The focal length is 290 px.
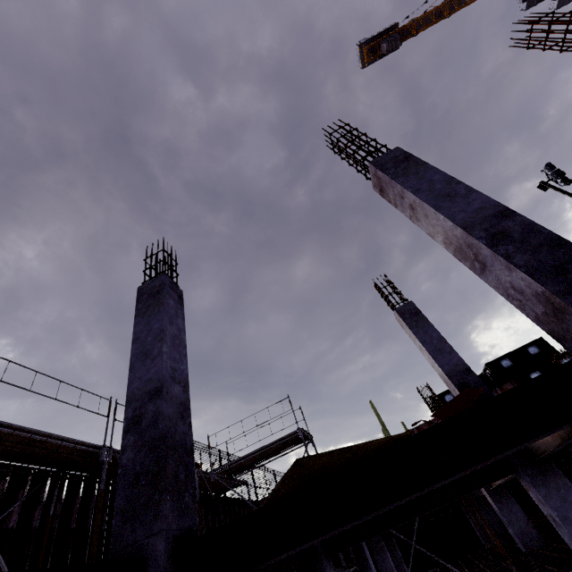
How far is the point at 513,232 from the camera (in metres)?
3.32

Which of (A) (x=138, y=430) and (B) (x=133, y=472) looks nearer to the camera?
(B) (x=133, y=472)

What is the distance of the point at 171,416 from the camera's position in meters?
3.70

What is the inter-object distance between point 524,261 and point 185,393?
4.61 metres

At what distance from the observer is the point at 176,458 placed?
3420 millimetres

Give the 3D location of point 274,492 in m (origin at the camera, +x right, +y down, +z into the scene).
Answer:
(-0.10, 1.81, 2.50)

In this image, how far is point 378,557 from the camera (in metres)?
12.8

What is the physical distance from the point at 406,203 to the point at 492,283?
71.9 inches

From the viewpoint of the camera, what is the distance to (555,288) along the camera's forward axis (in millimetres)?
2791

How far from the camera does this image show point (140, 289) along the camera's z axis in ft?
18.1

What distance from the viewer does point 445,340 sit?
7.72 meters

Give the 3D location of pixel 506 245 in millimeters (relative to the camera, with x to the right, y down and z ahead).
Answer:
(2510, -463, 3258)

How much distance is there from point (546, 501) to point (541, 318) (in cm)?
478

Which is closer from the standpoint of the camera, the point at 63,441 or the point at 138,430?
the point at 138,430

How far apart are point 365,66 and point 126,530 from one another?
5911cm

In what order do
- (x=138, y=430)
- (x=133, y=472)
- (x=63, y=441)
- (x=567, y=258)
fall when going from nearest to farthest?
1. (x=567, y=258)
2. (x=133, y=472)
3. (x=138, y=430)
4. (x=63, y=441)

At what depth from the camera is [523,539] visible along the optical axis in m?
8.39

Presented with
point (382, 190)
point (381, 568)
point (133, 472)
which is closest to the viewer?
point (133, 472)

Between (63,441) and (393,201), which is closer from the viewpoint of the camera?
(393,201)

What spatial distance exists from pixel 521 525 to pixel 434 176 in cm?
1087

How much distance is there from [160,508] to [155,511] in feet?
0.21

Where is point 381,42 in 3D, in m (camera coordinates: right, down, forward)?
(14.50, -37.10, 43.56)

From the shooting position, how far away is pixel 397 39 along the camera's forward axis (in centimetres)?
4259
